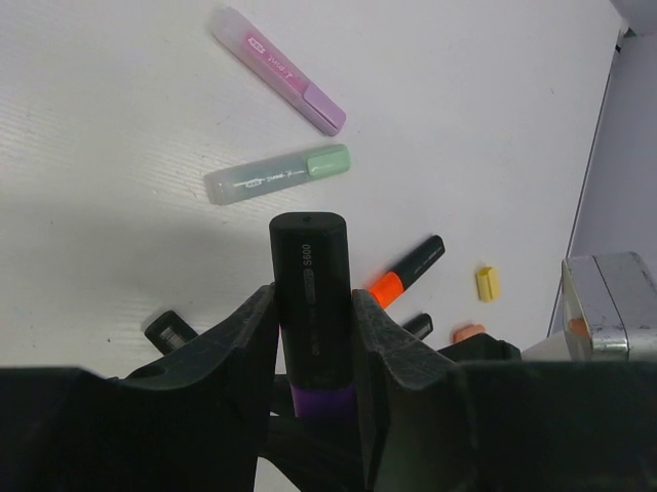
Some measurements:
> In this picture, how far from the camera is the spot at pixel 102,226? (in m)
0.248 metres
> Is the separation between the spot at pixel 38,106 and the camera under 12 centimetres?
No
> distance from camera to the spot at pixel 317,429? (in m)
0.166 metres
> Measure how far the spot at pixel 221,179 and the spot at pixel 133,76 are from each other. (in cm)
8.1 centimetres
